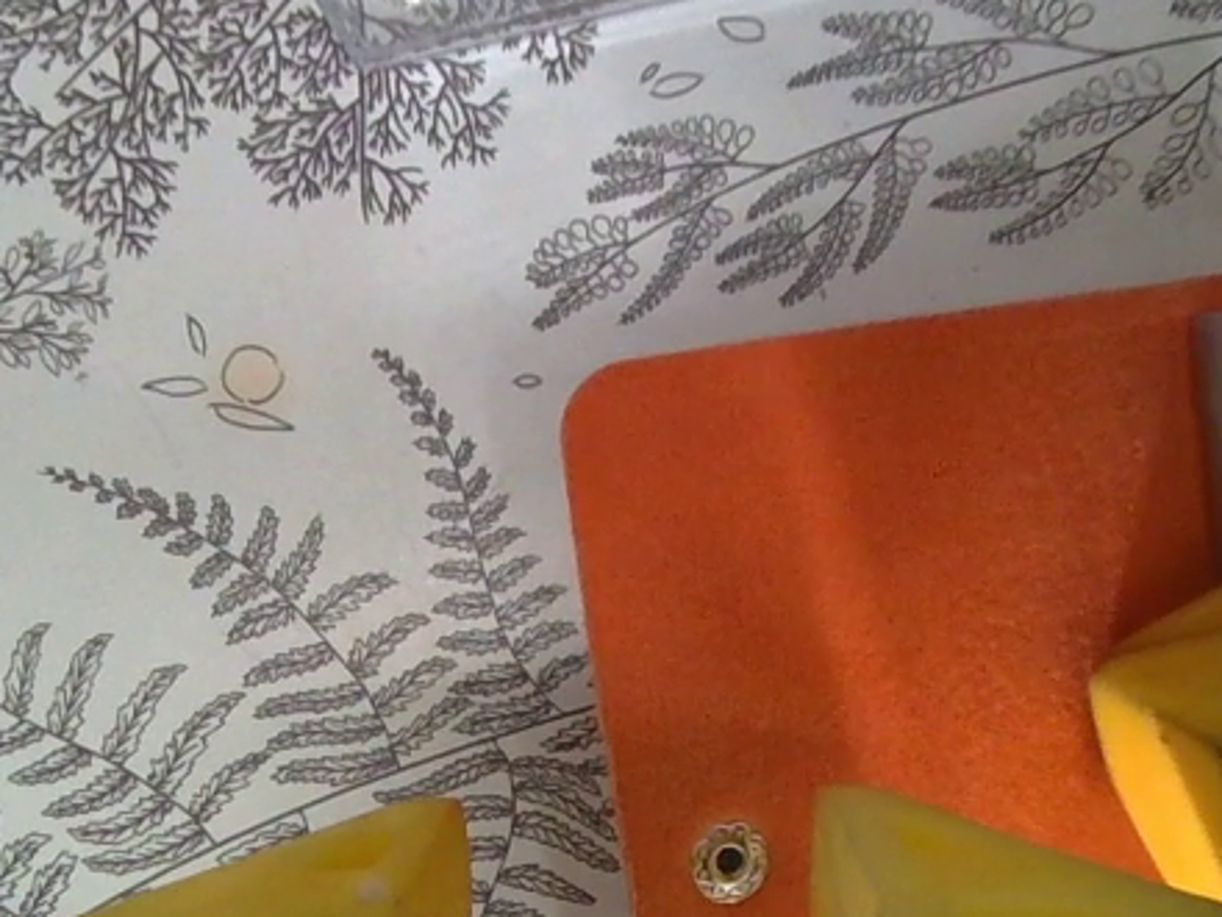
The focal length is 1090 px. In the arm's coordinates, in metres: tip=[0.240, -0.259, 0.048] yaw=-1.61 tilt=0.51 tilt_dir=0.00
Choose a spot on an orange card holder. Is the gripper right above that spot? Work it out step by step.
Orange card holder: pixel (873, 546)
Going straight down, the gripper lands at: (643, 784)
Error right in the picture ≈ 0.025 m
Error up in the picture ≈ 0.025 m
Picture right, in the arm's axes = (cos(yaw), sin(yaw)) = (cos(-1.61), sin(-1.61)) = (-0.039, -0.999)
Picture up, in the arm's axes = (-sin(yaw), cos(yaw)) = (0.999, -0.039)
Move = error right × picture right + error up × picture up = 0.025 × (-0.039, -0.999) + 0.025 × (0.999, -0.039) = (0.024, -0.026) m
New position = tip + move = (0.240, -0.259) + (0.024, -0.026) = (0.264, -0.285) m
Length of the move = √(0.024² + (-0.026)²) = 0.035 m
Lined up (within 0.02 m)? 0.035 ≥ 0.02, so no
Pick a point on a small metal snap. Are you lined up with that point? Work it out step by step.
Small metal snap: pixel (731, 862)
Going straight down, the gripper lands at: (643, 784)
Error right in the picture ≈ 0.009 m
Error up in the picture ≈ -0.008 m
Picture right, in the arm's axes = (cos(yaw), sin(yaw)) = (cos(-1.61), sin(-1.61)) = (-0.039, -0.999)
Picture up, in the arm's axes = (-sin(yaw), cos(yaw)) = (0.999, -0.039)
Move = error right × picture right + error up × picture up = 0.009 × (-0.039, -0.999) + (-0.008) × (0.999, -0.039) = (-0.008, -0.009) m
New position = tip + move = (0.240, -0.259) + (-0.008, -0.009) = (0.232, -0.268) m
Length of the move = √((-0.008)² + (-0.009)²) = 0.012 m
Lined up (within 0.02 m)? 0.012 < 0.02, so yes
